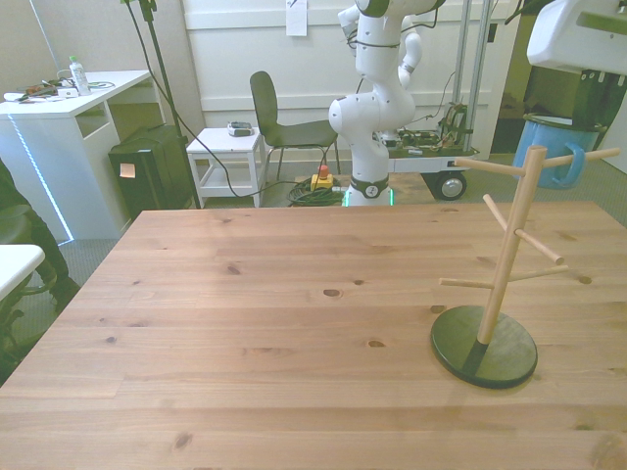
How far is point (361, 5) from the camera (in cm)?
81.9
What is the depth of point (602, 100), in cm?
46.6
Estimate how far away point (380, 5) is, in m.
0.795
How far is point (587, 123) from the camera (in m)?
0.473
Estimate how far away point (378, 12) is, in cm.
81.1
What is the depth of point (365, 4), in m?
0.805
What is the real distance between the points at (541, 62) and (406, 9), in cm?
46.7
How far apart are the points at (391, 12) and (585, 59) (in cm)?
48.8
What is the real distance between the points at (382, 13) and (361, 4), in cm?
4.9
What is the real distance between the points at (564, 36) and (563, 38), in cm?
0.2
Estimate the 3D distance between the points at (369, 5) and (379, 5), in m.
0.020
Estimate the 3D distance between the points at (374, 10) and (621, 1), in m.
0.478
